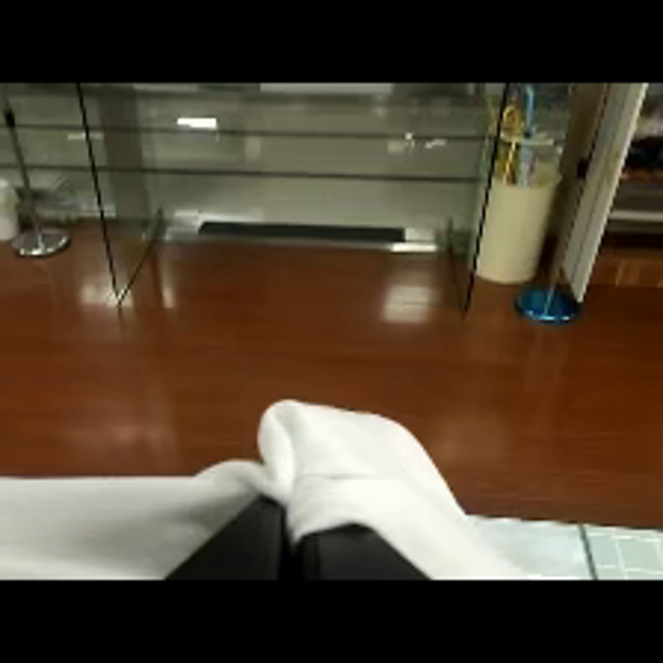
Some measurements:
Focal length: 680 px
Distance from pixel x=409, y=184 to pixel x=424, y=235? Give it in cm. Answer in a sentence.
Answer: The straight-line distance between pixel x=424, y=235 and pixel x=409, y=184 is 16 centimetres.
What's the camera depth reading for pixel x=409, y=184? Give it in cm. Answer in a sentence.
Answer: The distance between the camera and pixel x=409, y=184 comes out to 192 centimetres.
Let me know the depth of pixel x=424, y=235. Give it in cm. Answer in a sentence.
Answer: The camera is separated from pixel x=424, y=235 by 199 centimetres.
